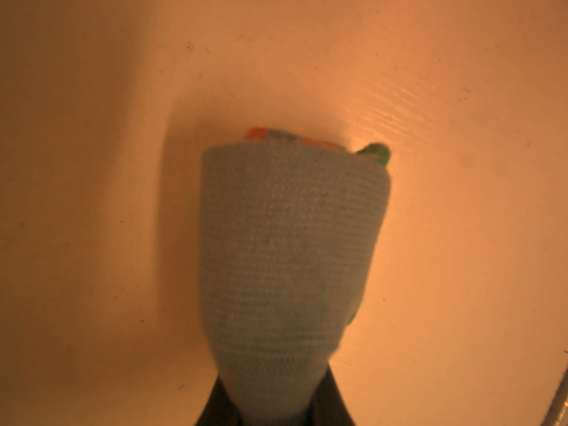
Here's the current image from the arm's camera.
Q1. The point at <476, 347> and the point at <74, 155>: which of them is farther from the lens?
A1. the point at <476, 347>

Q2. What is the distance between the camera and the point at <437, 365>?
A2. 131 mm

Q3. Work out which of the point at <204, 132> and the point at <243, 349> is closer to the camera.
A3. the point at <243, 349>

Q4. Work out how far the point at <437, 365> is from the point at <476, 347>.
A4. 25 mm

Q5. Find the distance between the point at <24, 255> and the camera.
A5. 85 mm

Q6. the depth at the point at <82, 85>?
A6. 81 mm

